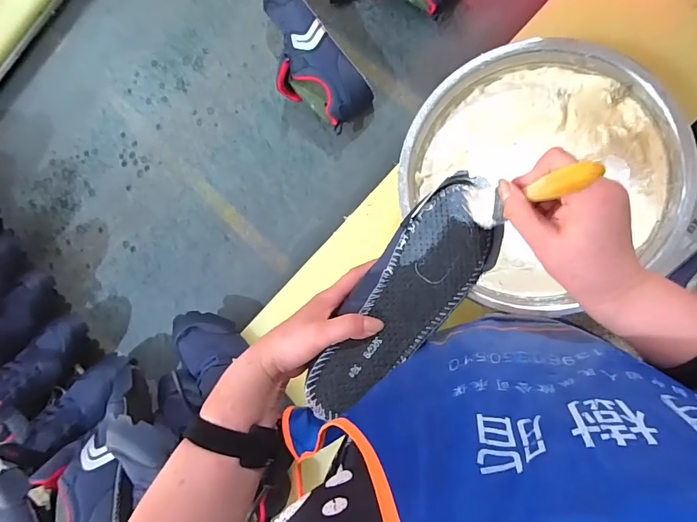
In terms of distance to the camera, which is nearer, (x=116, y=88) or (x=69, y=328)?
(x=69, y=328)

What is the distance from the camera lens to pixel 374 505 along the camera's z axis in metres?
0.20

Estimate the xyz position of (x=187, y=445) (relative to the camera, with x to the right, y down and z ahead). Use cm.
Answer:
(-13.9, 16.2, 35.8)

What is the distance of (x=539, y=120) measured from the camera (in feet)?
1.73

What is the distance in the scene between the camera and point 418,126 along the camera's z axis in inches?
20.74

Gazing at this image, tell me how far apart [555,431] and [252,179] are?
65.3 cm

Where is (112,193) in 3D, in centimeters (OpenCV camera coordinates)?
(-45.4, -13.0, 81.6)

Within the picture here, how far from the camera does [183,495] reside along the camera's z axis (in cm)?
33.1

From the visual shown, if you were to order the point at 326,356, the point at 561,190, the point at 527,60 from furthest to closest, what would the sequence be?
the point at 527,60
the point at 326,356
the point at 561,190

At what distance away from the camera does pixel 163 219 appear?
0.79 meters

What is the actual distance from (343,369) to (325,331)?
1.68 inches

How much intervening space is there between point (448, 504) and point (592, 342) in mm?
203

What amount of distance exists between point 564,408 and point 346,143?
571 millimetres

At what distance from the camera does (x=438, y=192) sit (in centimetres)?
39.2

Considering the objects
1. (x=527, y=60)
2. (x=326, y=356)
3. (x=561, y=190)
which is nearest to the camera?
(x=561, y=190)

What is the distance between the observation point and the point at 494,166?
54.0 cm

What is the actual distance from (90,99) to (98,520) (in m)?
0.76

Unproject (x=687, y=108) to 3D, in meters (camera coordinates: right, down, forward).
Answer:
(0.491, -0.220, 0.550)

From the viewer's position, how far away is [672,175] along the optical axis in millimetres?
460

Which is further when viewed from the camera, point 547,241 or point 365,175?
point 365,175

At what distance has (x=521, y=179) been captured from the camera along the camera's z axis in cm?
32.7

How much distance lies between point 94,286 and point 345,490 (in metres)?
0.78

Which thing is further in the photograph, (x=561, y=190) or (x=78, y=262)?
(x=78, y=262)
